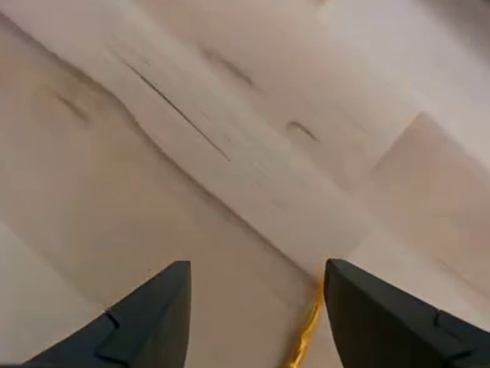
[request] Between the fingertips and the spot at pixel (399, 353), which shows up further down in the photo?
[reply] The spot at pixel (399, 353).
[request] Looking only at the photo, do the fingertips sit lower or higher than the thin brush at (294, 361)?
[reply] Higher.
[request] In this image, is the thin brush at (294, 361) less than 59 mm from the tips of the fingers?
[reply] Yes.
